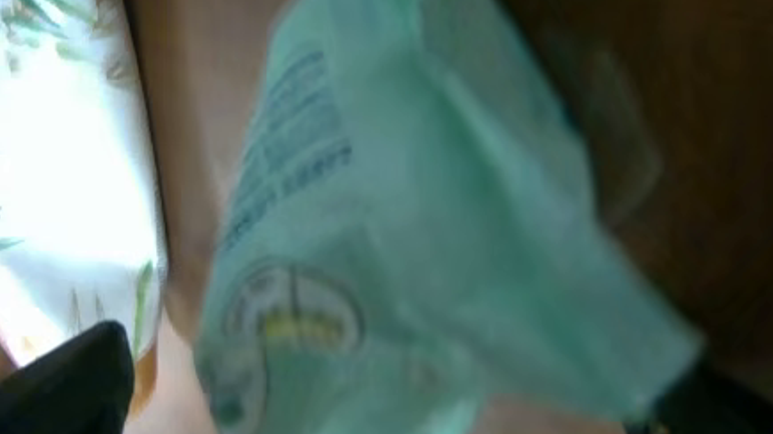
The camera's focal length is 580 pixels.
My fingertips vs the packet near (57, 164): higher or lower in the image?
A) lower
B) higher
A
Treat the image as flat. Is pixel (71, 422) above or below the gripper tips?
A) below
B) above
A
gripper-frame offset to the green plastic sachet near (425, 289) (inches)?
Right by 0.3 inches, then up by 0.8 inches, then back by 0.3 inches
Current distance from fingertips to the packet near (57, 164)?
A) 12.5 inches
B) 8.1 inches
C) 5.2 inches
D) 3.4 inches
C
